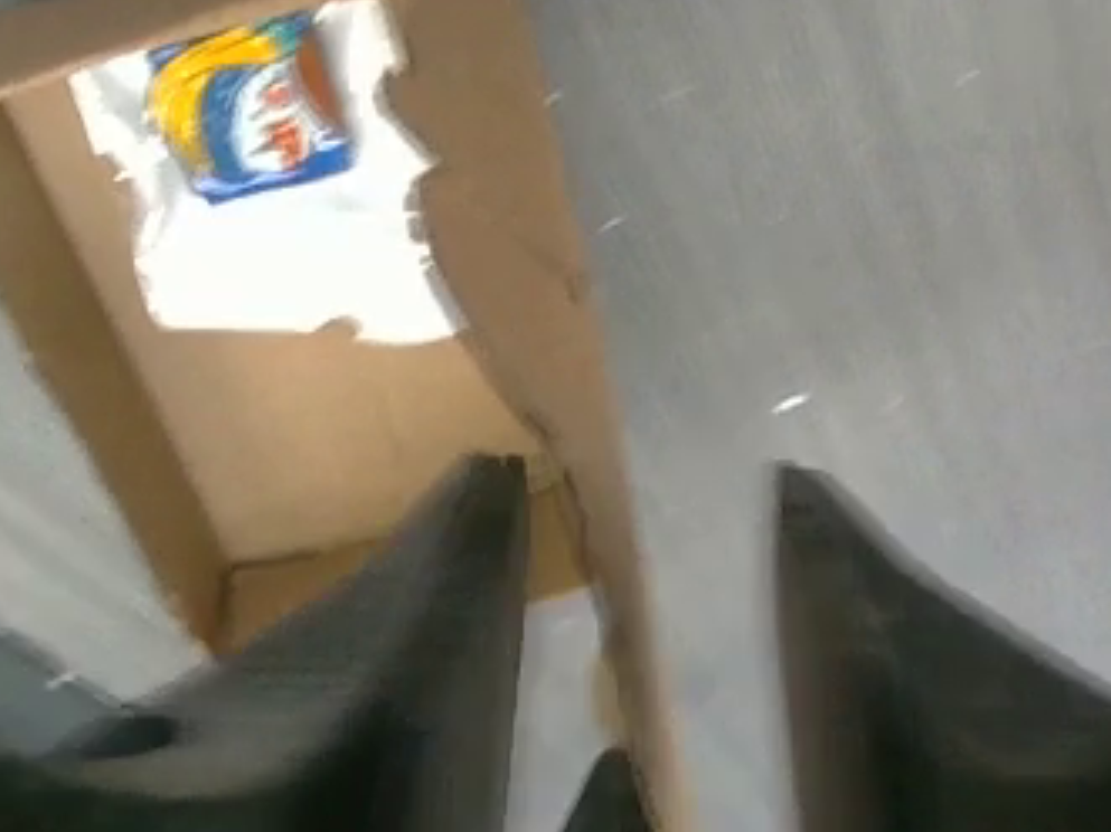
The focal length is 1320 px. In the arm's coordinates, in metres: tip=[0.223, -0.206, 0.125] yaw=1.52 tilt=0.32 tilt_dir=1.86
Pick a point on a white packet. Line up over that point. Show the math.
White packet: at (256, 145)
Spot straight below the gripper: (450, 8)
Error right in the picture: about -0.036 m
Error up in the picture: about -0.008 m
Picture right, in the arm's axes = (cos(yaw), sin(yaw)) = (cos(1.52), sin(1.52)) = (0.051, 0.999)
Picture up, in the arm's axes = (-sin(yaw), cos(yaw)) = (-0.999, 0.051)
Move = error right * picture right + error up * picture up = -0.036 * (0.051, 0.999) + (-0.008) * (-0.999, 0.051) = (0.006, -0.036) m
New position = tip + move = (0.223, -0.206) + (0.006, -0.036) = (0.229, -0.242) m
Length of the move = sqrt(0.006^2 + (-0.036)^2) = 0.036 m
Lined up already (within 0.02 m)? 0.036 >= 0.02, so no
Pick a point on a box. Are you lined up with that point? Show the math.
Box: at (256, 457)
Spot straight below the gripper: (450, 8)
Error right in the picture: about -0.052 m
Error up in the picture: about -0.089 m
Picture right, in the arm's axes = (cos(yaw), sin(yaw)) = (cos(1.52), sin(1.52)) = (0.051, 0.999)
Picture up, in the arm's axes = (-sin(yaw), cos(yaw)) = (-0.999, 0.051)
Move = error right * picture right + error up * picture up = -0.052 * (0.051, 0.999) + (-0.089) * (-0.999, 0.051) = (0.086, -0.056) m
New position = tip + move = (0.223, -0.206) + (0.086, -0.056) = (0.309, -0.262) m
Length of the move = sqrt(0.086^2 + (-0.056)^2) = 0.103 m
Lined up (within 0.02 m)? 0.103 >= 0.02, so no
